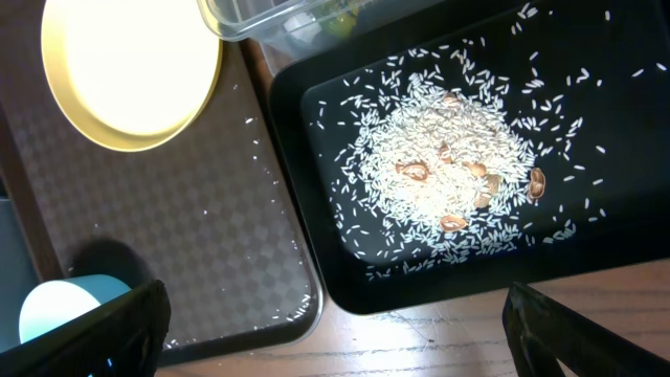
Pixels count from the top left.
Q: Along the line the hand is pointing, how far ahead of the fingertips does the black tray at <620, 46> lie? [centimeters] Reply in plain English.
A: The remaining forward travel before the fingers are even with the black tray at <620, 46> is 16.6 cm.
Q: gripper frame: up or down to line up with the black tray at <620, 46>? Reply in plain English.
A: To aim directly at the black tray at <620, 46>, the end effector must shift, in its own frame, up.
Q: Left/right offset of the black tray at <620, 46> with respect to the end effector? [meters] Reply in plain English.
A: Centering the tool tip on the black tray at <620, 46> calls for a sideways translation of 0.186 m to the right.
